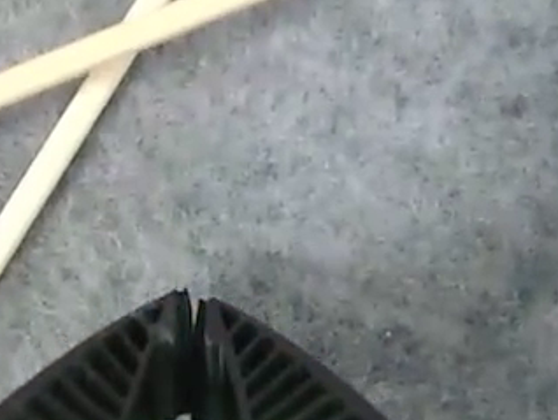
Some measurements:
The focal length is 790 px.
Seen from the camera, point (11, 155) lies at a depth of 0.15 m.
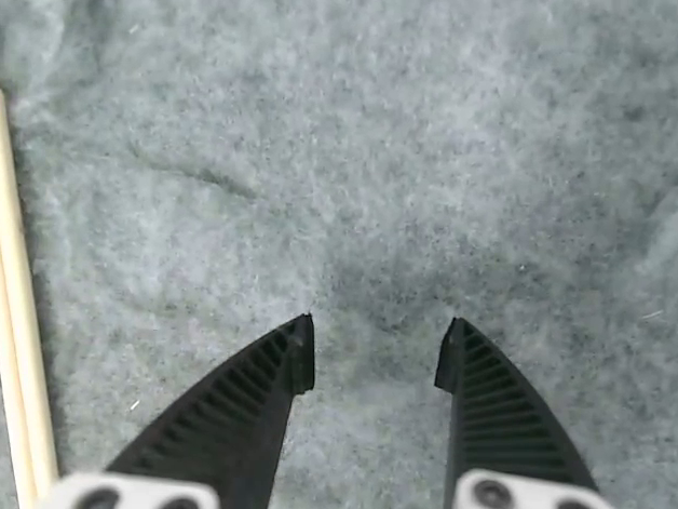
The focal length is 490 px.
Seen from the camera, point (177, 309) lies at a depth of 0.14 m.
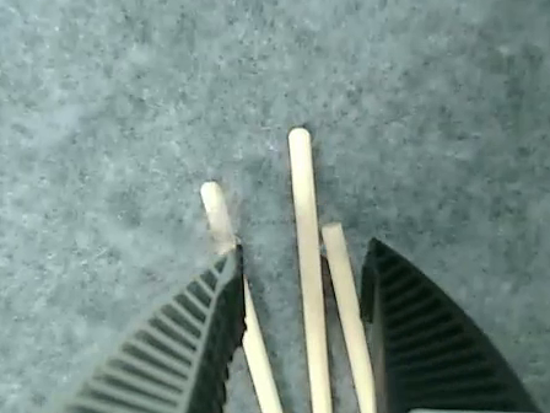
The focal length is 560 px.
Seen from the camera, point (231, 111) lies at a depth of 0.14 m.
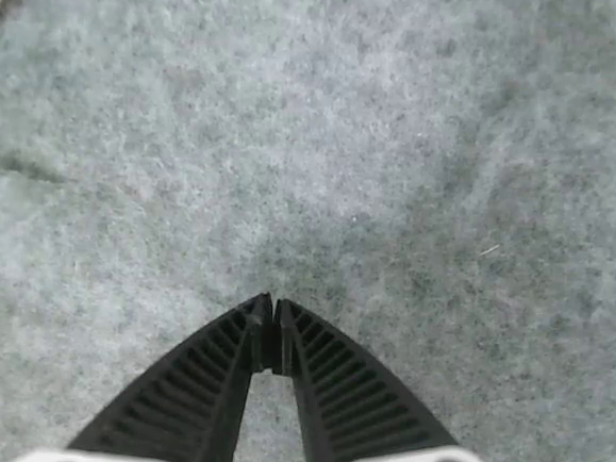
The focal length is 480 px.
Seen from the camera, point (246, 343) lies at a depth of 0.11 m.
